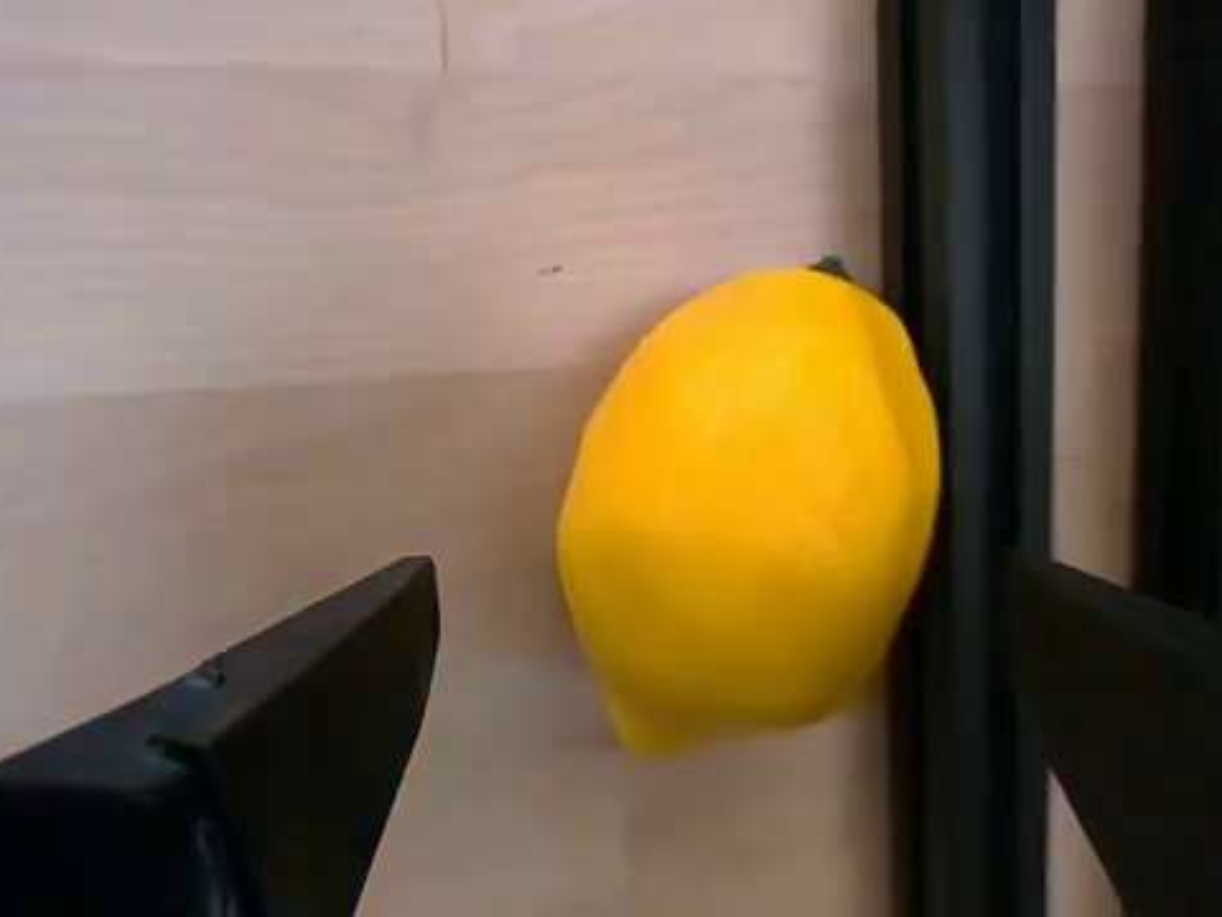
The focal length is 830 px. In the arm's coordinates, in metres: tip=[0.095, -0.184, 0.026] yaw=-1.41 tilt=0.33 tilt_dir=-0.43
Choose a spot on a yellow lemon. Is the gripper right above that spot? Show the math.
Yellow lemon: pixel (749, 510)
Spot straight below the gripper: (713, 599)
Offset right in the image ~ 0.003 m
Offset up in the image ~ 0.013 m
Image right, in the arm's axes = (cos(yaw), sin(yaw)) = (cos(-1.41), sin(-1.41)) = (0.160, -0.987)
Image up, in the arm's axes = (-sin(yaw), cos(yaw)) = (0.987, 0.160)
Move = offset right * image right + offset up * image up = 0.003 * (0.160, -0.987) + 0.013 * (0.987, 0.160) = (0.013, -0.001) m
Target = tip + move = (0.095, -0.184) + (0.013, -0.001) = (0.108, -0.185) m
Length of the move = sqrt(0.013**2 + (-0.001)**2) = 0.013 m
Lined up (within 0.02 m)? 0.013 < 0.02, so yes
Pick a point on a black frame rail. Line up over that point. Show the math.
Black frame rail: pixel (955, 304)
Spot straight below the gripper: (713, 599)
Offset right in the image ~ 0.050 m
Offset up in the image ~ 0.041 m
Image right, in the arm's axes = (cos(yaw), sin(yaw)) = (cos(-1.41), sin(-1.41)) = (0.160, -0.987)
Image up, in the arm's axes = (-sin(yaw), cos(yaw)) = (0.987, 0.160)
Move = offset right * image right + offset up * image up = 0.050 * (0.160, -0.987) + 0.041 * (0.987, 0.160) = (0.048, -0.043) m
Target = tip + move = (0.095, -0.184) + (0.048, -0.043) = (0.143, -0.227) m
Length of the move = sqrt(0.048**2 + (-0.043)**2) = 0.064 m
Already lined up (within 0.02 m)? 0.064 >= 0.02, so no
